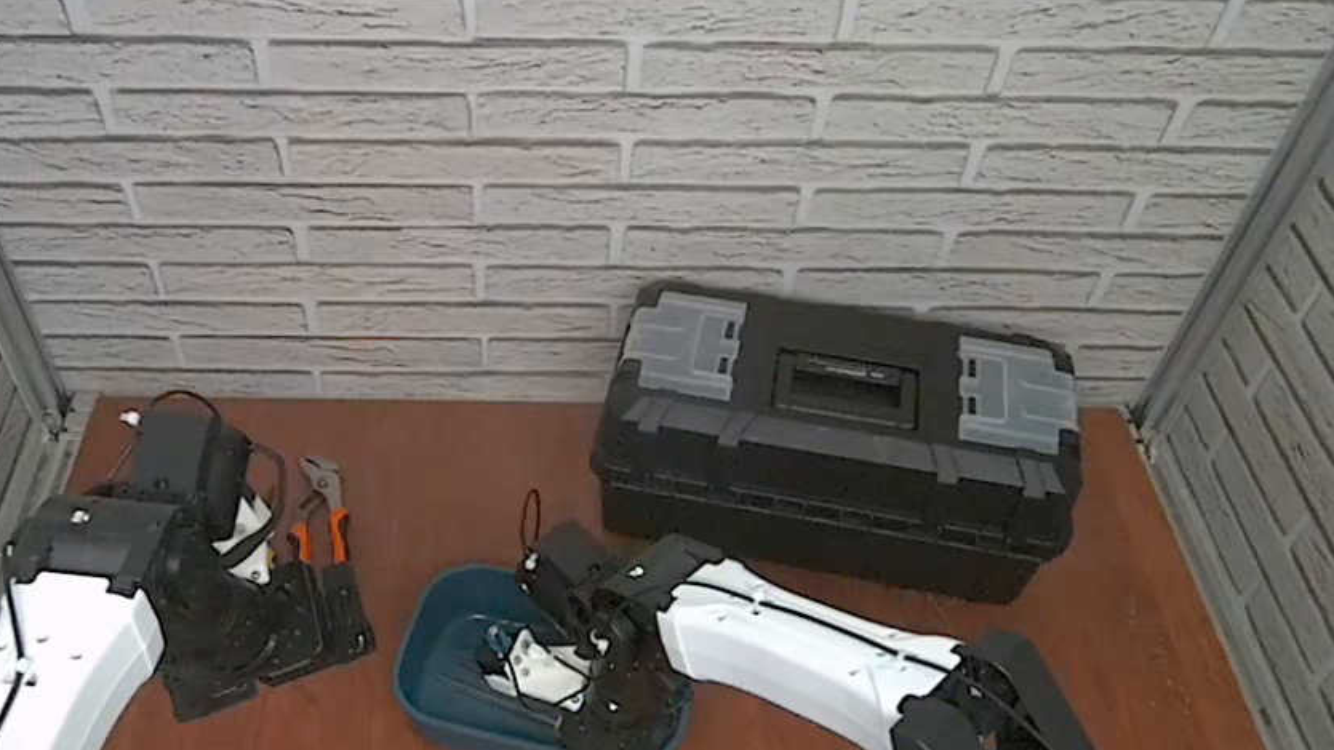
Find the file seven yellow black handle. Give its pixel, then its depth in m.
(600, 739), 0.860 m
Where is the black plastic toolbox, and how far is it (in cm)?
(810, 438), 97.4 cm
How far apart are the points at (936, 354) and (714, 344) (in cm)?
19.9
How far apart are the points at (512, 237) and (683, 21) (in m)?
0.261
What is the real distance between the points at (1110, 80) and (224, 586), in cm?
84.5
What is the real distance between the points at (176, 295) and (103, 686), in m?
0.736
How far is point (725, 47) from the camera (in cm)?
96.3
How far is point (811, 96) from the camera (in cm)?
100.0
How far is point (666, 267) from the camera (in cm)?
114.1
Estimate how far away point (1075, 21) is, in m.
0.948
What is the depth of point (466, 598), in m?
1.013
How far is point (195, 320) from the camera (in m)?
1.189
